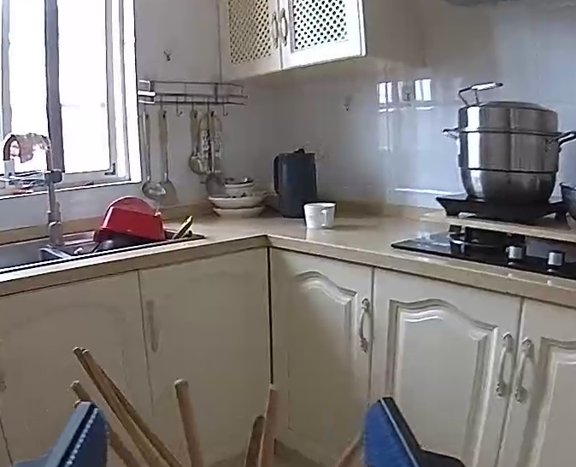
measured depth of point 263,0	188.8 cm
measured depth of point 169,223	180.8 cm
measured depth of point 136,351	134.8 cm
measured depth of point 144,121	193.0 cm
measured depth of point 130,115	191.6 cm
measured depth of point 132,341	133.7 cm
